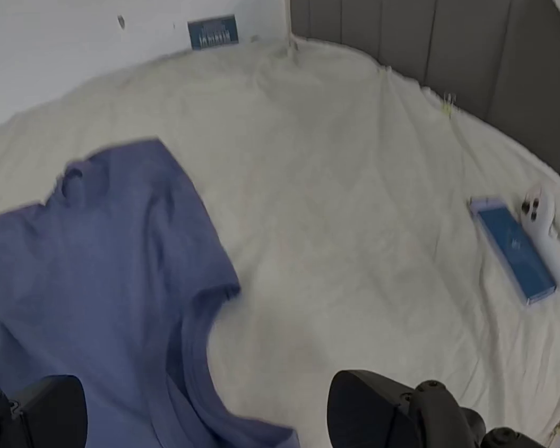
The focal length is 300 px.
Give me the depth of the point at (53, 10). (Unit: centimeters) 61.3
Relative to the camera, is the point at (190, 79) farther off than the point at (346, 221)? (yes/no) Yes.
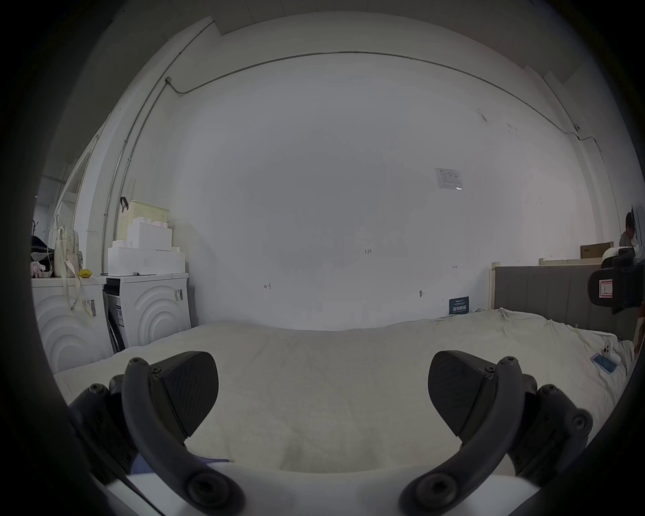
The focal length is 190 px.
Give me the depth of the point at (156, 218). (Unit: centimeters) 101.3
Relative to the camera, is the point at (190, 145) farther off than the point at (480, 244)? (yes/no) Yes.
